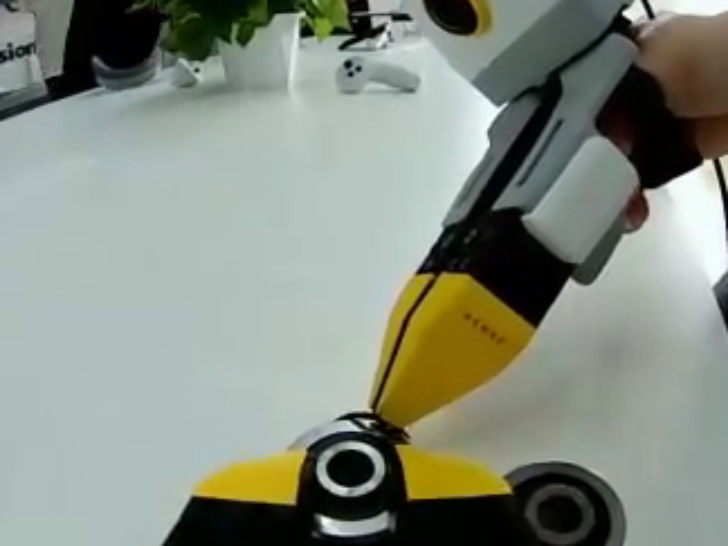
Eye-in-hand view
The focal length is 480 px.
### At what distance from the camera does the metal wheel located at column 353, row 475 appear, in centimeters?
approx. 10.9 centimetres

### Find the distance between the spot at column 661, row 302 and the camera. (Unit: centimeters)
approx. 21.6 centimetres

### Who is nearer to the camera, the spot at column 592, row 1 or the spot at column 443, row 205?
the spot at column 592, row 1

### Could you tell me how far apart the spot at column 459, row 264 and the metal wheel located at column 353, row 475 really are, in centimeters?
approx. 6.7 centimetres

### Does the spot at column 639, row 450 sit beyond the 30 centimetres mark from the camera?
no

### What distance separates the spot at column 459, row 264 from the camera, in centimeters?
approx. 13.9 centimetres

